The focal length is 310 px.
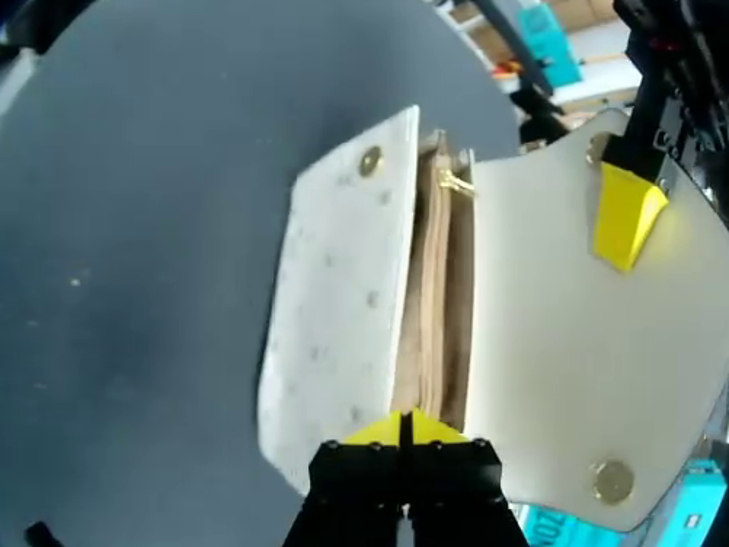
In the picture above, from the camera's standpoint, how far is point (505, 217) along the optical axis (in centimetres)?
15.2

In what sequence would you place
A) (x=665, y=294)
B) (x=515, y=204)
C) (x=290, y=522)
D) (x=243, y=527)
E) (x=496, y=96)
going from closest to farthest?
1. (x=665, y=294)
2. (x=515, y=204)
3. (x=243, y=527)
4. (x=290, y=522)
5. (x=496, y=96)

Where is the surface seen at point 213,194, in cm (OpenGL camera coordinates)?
(-11.1, 5.8, -20.1)

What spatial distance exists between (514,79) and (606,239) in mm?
1448

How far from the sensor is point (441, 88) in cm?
40.0

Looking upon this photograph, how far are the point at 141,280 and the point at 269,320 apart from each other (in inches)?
3.98

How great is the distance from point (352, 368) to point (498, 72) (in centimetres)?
313.0

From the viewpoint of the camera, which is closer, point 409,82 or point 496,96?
point 409,82

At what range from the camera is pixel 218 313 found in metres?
0.20

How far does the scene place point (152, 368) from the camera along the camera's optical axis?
163 mm

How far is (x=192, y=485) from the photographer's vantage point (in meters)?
0.16

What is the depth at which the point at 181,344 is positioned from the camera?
0.585 feet

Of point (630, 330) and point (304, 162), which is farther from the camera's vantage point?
point (304, 162)

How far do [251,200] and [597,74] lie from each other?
11.728 feet

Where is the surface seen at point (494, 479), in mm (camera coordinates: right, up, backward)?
(32, -53, -61)

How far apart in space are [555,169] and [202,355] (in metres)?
0.24

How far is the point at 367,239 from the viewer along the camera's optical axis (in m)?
0.14

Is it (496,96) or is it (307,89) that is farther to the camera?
(496,96)

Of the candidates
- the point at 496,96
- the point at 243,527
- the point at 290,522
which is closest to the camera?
the point at 243,527

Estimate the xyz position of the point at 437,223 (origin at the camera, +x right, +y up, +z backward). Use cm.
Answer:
(3.3, 2.4, -14.0)

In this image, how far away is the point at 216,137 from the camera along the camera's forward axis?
7.94 inches

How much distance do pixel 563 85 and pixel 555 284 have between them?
1.41m

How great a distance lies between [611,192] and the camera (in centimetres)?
9.0
